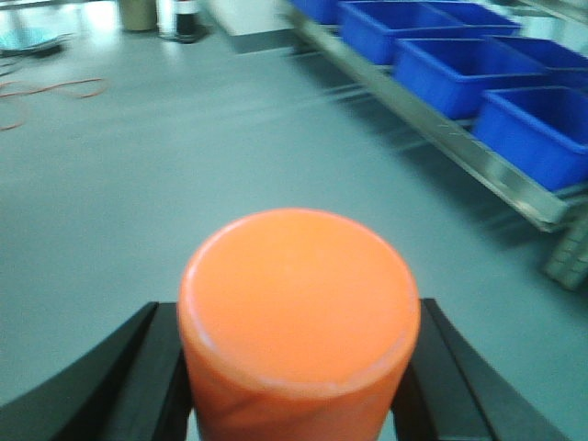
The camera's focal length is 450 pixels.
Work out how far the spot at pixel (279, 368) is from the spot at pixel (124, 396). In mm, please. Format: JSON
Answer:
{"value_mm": 34}
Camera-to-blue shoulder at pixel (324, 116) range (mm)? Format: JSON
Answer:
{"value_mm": null}
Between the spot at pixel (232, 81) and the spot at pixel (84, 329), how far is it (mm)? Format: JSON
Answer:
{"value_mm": 1624}
